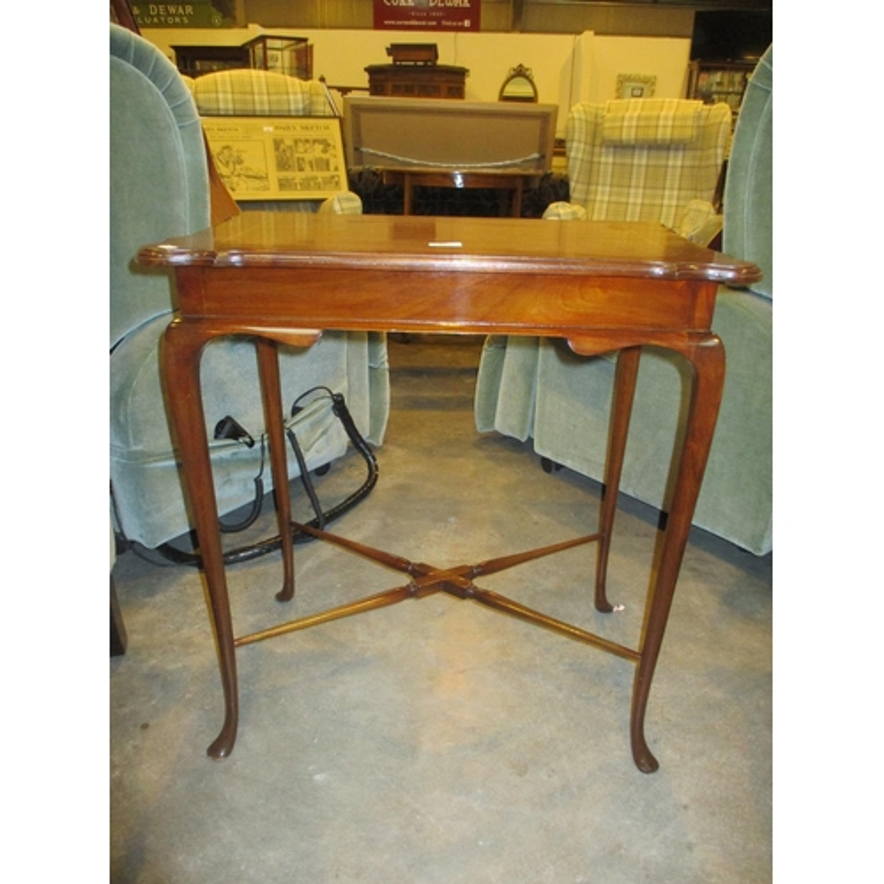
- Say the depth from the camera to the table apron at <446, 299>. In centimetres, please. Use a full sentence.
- The table apron at <446, 299> lies at roughly 107 centimetres from the camera.
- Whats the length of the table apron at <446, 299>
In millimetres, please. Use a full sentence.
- In real life, the table apron at <446, 299> is about 627 millimetres long.
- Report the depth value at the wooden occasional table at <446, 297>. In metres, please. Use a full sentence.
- In camera coordinates, the wooden occasional table at <446, 297> has a depth of 1.07 metres.
